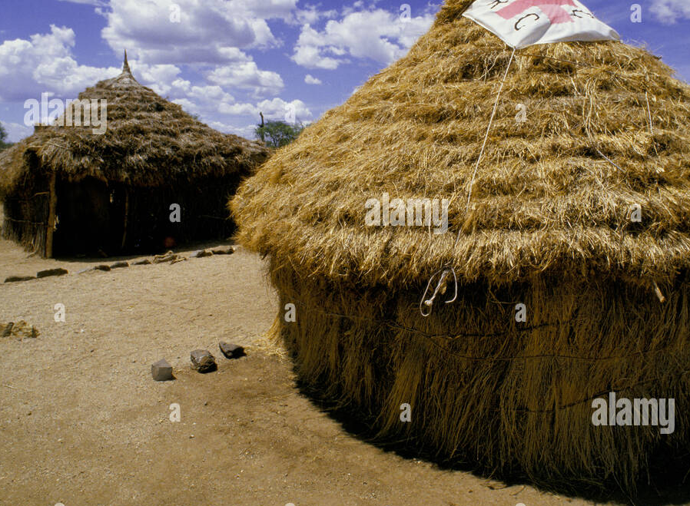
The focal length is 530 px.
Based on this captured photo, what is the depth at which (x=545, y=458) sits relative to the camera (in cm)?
361

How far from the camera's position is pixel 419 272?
3.58m

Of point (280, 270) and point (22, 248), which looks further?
point (22, 248)

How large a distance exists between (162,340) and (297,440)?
2894 mm

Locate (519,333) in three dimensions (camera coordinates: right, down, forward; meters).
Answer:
(1.24, 0.58, 3.65)

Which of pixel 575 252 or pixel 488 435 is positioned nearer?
pixel 575 252

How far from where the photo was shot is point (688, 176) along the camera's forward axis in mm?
3617

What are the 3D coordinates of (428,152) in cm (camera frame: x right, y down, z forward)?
(67, -81, 417)

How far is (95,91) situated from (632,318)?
1414cm

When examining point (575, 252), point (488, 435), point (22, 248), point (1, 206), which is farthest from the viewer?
point (1, 206)

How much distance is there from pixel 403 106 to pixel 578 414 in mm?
2997

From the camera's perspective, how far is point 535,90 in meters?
4.35

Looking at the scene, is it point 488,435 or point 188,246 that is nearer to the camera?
point 488,435

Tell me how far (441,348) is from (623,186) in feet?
5.76

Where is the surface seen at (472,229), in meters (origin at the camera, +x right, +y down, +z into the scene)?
(0.88, -0.16, 3.55)

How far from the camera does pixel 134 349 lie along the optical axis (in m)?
6.30

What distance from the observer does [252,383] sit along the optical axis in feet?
17.7

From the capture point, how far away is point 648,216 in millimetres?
3341

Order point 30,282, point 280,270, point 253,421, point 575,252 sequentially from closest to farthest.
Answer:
1. point 575,252
2. point 253,421
3. point 280,270
4. point 30,282

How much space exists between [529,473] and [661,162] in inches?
96.6

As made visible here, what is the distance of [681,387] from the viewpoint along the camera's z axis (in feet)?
12.1

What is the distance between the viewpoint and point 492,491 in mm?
3481

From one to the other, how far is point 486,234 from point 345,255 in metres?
1.07
